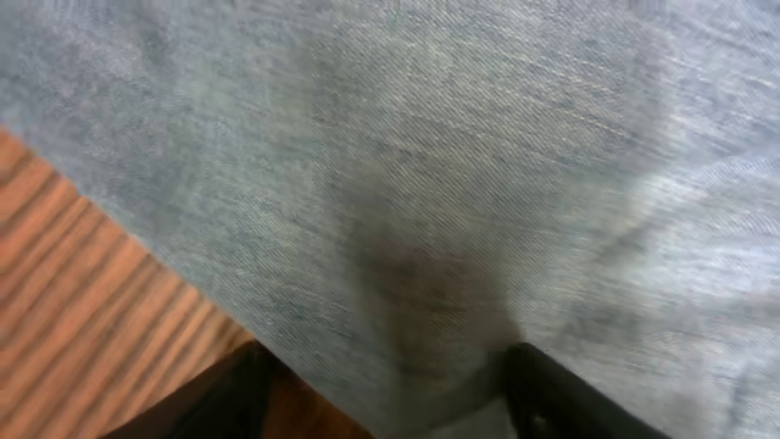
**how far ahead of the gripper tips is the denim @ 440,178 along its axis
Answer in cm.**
~2.3 cm.

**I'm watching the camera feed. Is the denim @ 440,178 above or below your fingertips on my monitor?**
Above.

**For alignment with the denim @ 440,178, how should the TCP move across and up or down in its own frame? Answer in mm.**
14 mm to the right / 39 mm up.

